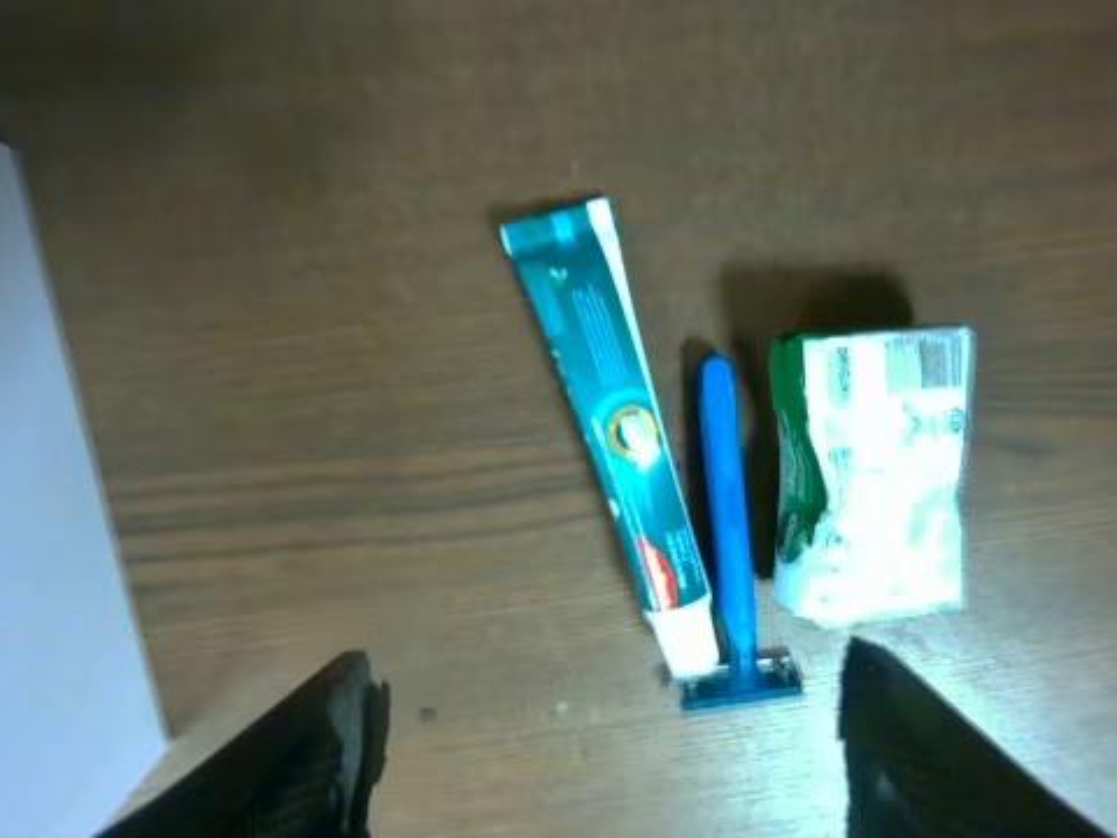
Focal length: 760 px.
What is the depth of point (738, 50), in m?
0.232
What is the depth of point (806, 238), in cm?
23.9
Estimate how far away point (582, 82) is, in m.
0.230
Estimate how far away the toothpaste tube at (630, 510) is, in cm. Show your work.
Physical span: about 14.7 cm
Edges: (554, 211), (673, 676)
Span in the image = sqrt((673 - 554)^2 + (676 - 211)^2) = 480 px
Distance from the camera = focal length * physical span / span in the image = 760 * 14.7 / 480 = 23.3 cm
